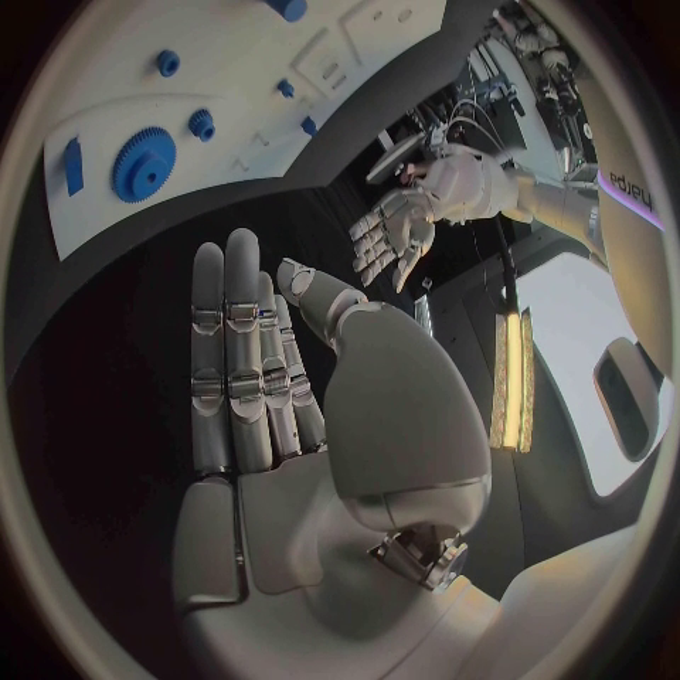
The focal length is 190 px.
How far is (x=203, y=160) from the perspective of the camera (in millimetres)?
150

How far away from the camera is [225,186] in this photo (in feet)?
0.77

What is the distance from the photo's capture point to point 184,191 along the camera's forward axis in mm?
163

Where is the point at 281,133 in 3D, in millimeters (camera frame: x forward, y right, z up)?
(219, -82, 251)

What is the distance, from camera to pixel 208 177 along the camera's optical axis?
0.18 meters

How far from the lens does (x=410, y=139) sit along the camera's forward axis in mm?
1111

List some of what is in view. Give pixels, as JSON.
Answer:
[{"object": "palm", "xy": [292, 531]}]

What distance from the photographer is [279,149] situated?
0.25m

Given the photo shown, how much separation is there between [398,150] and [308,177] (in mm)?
1257

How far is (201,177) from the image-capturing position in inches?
6.71

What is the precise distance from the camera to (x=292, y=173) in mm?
379

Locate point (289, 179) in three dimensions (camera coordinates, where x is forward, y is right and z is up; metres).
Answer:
(0.396, -0.111, 0.314)
